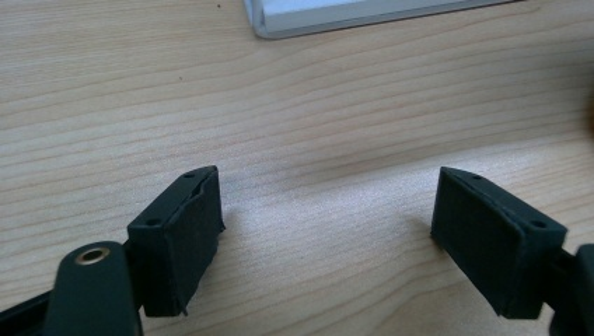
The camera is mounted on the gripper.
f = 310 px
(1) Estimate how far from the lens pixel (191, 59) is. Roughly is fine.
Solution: 15 cm.
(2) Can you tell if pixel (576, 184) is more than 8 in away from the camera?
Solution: No.
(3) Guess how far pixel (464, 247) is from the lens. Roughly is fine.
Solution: 8 cm.
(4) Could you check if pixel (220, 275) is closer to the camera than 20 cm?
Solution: Yes.
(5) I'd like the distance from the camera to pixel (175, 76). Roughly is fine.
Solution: 14 cm.
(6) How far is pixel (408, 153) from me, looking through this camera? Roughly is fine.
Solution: 12 cm.
